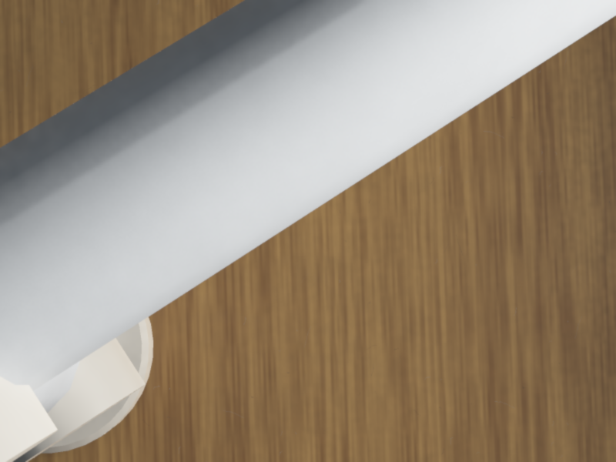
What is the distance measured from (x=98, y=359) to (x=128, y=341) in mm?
99

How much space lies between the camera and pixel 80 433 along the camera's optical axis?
92.7 cm

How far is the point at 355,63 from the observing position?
49.6 cm

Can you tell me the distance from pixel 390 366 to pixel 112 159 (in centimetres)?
51.2

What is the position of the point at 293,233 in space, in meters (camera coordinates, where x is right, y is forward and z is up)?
(-0.009, 0.968, -0.002)

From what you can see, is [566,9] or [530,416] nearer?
[566,9]

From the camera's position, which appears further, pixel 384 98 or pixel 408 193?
pixel 408 193

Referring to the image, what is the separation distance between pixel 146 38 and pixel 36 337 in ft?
1.714

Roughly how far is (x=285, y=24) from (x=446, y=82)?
61 millimetres

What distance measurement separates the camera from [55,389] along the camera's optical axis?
0.749m

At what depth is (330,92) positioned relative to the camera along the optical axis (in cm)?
49.4

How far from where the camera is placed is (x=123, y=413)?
3.054 feet

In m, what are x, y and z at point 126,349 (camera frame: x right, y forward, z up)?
(-0.116, 0.929, -0.076)

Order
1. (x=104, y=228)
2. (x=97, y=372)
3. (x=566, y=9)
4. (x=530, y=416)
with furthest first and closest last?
(x=530, y=416) > (x=97, y=372) > (x=566, y=9) > (x=104, y=228)

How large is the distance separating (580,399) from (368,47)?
0.523m

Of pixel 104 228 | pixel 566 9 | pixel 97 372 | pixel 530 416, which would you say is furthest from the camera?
pixel 530 416

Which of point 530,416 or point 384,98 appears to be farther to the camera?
point 530,416

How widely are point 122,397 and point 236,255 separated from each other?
0.336 m

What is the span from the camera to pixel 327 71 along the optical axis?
0.494 m

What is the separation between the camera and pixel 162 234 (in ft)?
1.587

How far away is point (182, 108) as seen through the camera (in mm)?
486

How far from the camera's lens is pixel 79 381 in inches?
32.16

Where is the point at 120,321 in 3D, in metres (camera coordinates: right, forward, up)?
(-0.064, 0.497, -0.031)
